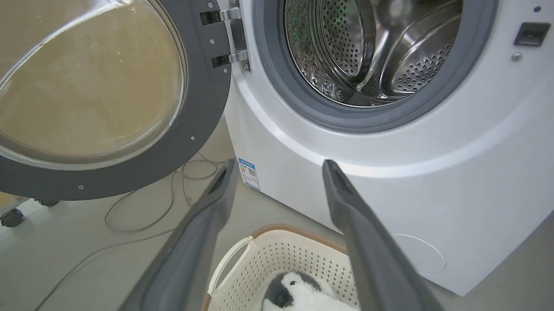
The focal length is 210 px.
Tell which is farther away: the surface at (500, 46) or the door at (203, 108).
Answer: the door at (203, 108)
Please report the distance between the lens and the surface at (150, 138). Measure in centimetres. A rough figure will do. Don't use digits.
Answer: forty centimetres
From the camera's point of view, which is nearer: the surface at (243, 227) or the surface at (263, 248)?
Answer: the surface at (263, 248)
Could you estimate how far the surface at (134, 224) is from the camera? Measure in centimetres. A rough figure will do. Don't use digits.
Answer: sixty-six centimetres
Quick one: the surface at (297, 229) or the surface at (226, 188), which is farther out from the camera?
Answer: the surface at (297, 229)
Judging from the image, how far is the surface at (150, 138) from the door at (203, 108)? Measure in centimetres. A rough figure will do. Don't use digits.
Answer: eleven centimetres
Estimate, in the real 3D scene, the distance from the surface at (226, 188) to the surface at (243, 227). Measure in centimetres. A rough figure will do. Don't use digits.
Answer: fifty-six centimetres
